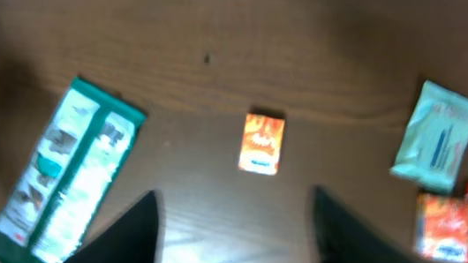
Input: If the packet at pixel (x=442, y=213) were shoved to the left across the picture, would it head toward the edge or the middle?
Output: the middle
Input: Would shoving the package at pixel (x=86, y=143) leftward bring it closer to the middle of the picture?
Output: no
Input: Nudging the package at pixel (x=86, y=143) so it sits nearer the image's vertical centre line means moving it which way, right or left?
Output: right
